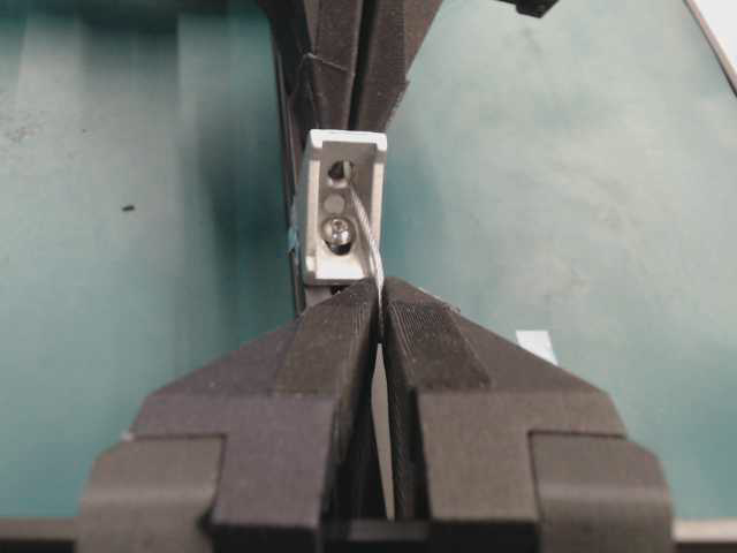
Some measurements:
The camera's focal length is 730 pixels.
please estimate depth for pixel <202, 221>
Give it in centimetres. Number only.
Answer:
23.1
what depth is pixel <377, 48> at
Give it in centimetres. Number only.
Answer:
17.9
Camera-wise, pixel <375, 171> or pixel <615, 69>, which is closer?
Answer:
pixel <375, 171>
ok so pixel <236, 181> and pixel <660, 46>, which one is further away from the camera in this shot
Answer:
pixel <660, 46>
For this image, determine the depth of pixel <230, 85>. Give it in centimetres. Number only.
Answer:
26.6
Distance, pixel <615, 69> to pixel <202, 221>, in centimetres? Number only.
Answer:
19.7
